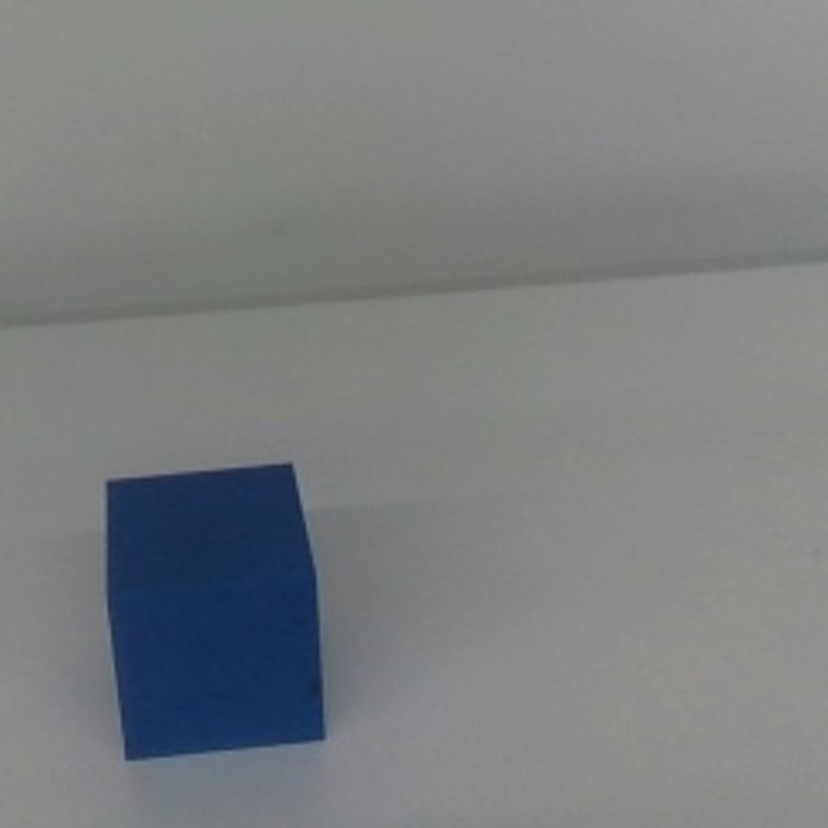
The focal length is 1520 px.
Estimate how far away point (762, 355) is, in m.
0.54
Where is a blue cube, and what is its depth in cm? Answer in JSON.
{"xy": [217, 610], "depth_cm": 35.4}
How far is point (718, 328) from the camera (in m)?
0.56
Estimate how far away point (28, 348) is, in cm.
57.1
